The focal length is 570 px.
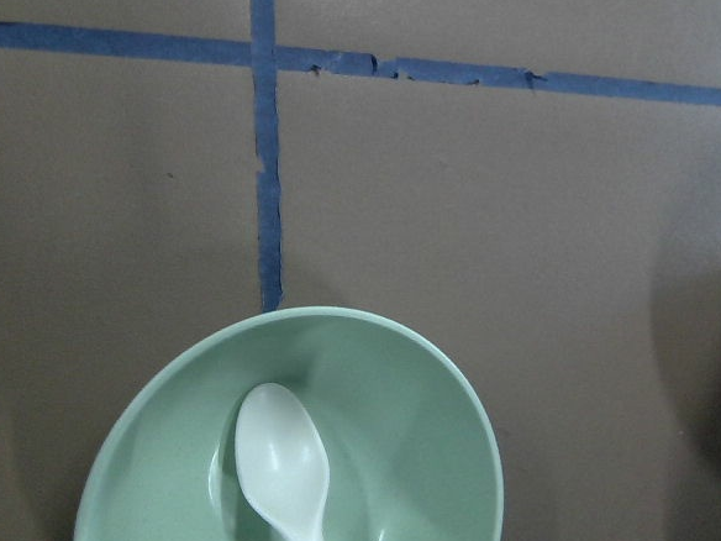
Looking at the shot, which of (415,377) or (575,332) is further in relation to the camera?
(575,332)

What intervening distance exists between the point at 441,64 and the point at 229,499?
0.662 feet

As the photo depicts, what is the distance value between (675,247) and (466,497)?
0.604 ft

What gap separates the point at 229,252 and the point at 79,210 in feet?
0.18

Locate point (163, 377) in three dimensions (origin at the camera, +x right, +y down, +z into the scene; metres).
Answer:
(-0.056, 0.030, 0.164)

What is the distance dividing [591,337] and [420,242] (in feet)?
0.34

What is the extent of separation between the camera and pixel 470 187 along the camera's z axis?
26.2cm

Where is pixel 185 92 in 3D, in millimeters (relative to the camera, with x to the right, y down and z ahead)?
(-67, -69, 221)

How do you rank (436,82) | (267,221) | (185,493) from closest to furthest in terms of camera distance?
(185,493), (267,221), (436,82)

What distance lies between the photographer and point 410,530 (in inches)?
8.77

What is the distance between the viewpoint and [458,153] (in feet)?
0.85

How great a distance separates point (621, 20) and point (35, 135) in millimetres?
277

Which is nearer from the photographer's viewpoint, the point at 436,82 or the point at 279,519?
the point at 279,519

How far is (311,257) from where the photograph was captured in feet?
0.78

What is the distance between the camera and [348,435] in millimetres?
229

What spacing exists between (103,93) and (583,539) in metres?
0.29

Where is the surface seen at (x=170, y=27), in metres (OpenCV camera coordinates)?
(-0.073, -0.093, 0.219)

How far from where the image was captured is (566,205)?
0.28m

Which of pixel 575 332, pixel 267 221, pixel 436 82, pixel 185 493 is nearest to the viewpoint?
pixel 185 493

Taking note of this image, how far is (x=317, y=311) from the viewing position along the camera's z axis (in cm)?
18.0

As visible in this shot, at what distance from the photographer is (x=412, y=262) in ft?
0.82

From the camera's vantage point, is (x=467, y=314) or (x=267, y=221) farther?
(x=467, y=314)

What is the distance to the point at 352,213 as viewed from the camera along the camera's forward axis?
0.24 m
